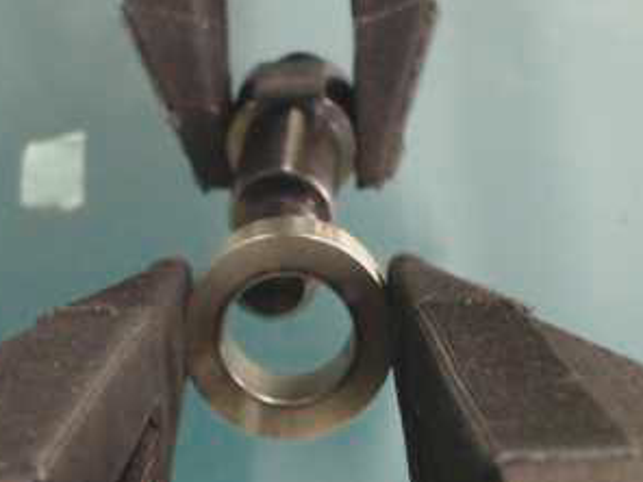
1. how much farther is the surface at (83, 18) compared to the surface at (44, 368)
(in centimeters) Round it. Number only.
15
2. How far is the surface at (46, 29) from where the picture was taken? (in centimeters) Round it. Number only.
25
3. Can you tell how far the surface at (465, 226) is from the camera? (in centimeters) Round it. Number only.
24
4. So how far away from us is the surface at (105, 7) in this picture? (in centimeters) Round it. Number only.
25
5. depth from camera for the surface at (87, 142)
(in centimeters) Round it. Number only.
24
